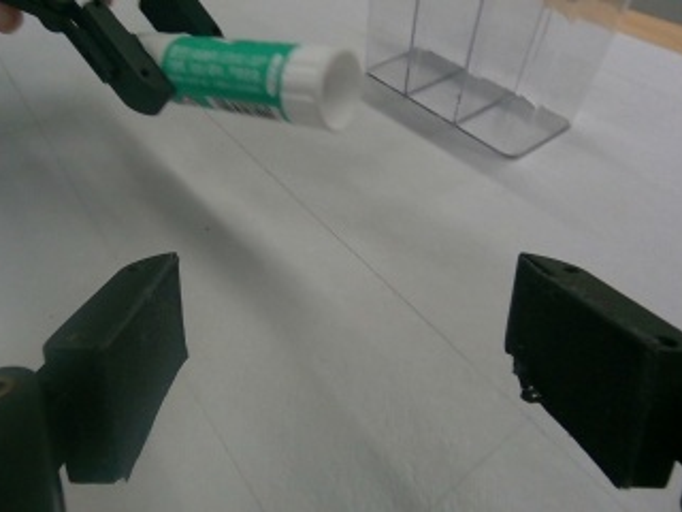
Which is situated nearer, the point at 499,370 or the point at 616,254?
the point at 499,370

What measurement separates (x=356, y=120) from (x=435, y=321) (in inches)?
5.83

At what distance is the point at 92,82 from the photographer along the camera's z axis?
0.316m

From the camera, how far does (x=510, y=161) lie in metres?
0.265

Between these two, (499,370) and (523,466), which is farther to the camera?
(499,370)

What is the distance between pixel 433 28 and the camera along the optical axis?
0.260 metres

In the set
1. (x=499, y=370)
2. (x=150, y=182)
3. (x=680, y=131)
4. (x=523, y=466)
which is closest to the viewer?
(x=523, y=466)

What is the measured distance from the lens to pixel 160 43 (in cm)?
16.5

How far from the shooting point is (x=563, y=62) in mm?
229

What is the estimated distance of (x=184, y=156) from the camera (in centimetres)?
26.2

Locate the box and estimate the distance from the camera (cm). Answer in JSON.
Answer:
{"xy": [493, 65], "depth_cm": 24.4}

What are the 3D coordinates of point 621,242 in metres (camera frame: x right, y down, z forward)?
(0.131, -0.007, 0.228)

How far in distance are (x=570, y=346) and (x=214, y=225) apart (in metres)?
0.181

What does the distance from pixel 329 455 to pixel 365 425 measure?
17 mm

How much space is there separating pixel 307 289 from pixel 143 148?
14.4cm

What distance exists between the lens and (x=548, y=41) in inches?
8.59

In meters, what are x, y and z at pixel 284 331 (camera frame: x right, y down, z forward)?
(-0.024, 0.031, 0.190)

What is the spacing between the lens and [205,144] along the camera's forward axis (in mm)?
271

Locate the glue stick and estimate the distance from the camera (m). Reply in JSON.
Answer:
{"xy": [252, 73], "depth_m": 0.153}
